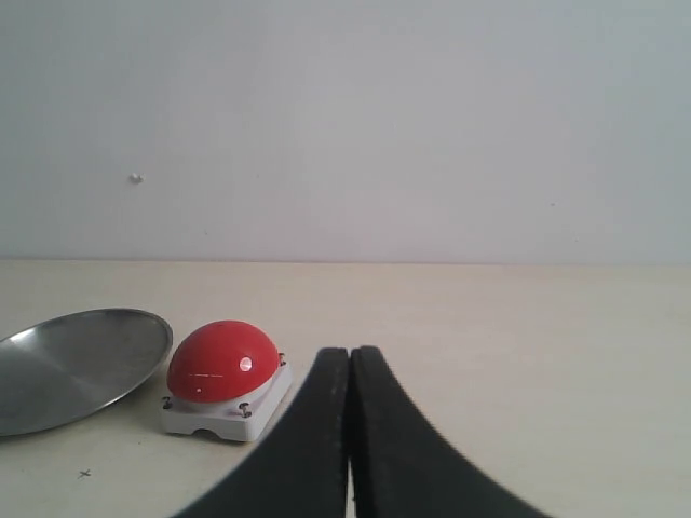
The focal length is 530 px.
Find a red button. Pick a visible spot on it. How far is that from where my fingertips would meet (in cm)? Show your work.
Where the fingertips would meet: at (350, 387), depth ≈ 12.0 cm
Red button: at (227, 358), depth ≈ 42.2 cm
Ahead = object depth − fingertip depth = 42.2 − 12.0 = 30.2 cm
Right of the fingertips ≈ -9.4 cm
Down from the fingertips ≈ 6.2 cm
Straight-line distance = √(ahead² + right² + down²) = √(30.2² + (-9.4)² + 6.2²) = 32.2 cm
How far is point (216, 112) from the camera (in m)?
0.68
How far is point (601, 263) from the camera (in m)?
0.67
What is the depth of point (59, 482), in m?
0.40
